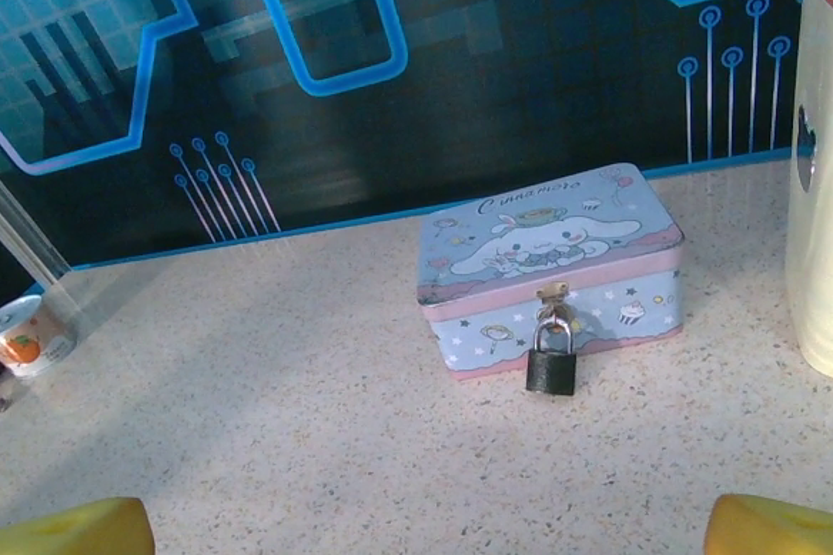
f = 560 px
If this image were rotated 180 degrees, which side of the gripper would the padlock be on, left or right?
left
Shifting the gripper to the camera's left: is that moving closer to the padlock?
no
